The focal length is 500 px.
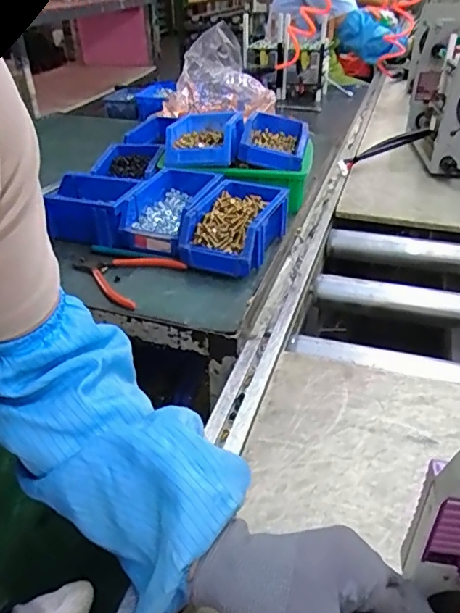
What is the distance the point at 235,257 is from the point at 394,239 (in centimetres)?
32.8

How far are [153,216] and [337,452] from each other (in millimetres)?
444

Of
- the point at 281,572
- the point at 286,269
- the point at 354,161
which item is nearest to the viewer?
the point at 281,572

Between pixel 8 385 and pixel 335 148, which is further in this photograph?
pixel 335 148

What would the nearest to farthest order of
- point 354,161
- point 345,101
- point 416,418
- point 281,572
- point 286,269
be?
point 281,572
point 416,418
point 286,269
point 354,161
point 345,101

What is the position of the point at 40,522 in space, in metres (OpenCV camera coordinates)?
(-0.198, 0.226, 0.519)

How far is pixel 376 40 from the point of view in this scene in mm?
1928

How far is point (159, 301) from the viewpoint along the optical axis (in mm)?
619

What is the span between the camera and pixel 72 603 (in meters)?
0.27

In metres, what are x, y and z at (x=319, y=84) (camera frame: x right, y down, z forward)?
(0.269, -0.667, 1.497)

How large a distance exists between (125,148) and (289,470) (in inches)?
27.54

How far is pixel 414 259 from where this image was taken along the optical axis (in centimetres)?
80.6

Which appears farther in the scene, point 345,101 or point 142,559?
point 345,101

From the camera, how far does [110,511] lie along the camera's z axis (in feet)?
1.00

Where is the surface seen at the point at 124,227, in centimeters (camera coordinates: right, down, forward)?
(-14.7, -11.1, 69.4)

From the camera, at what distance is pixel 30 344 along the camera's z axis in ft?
1.03

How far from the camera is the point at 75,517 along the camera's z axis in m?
0.32

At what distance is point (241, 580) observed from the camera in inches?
10.76

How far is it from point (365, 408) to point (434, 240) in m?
0.44

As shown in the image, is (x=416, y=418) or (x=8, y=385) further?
(x=416, y=418)

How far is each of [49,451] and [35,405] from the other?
30 mm

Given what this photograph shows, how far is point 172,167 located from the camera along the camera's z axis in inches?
31.38

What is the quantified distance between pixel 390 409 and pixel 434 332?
25.7cm
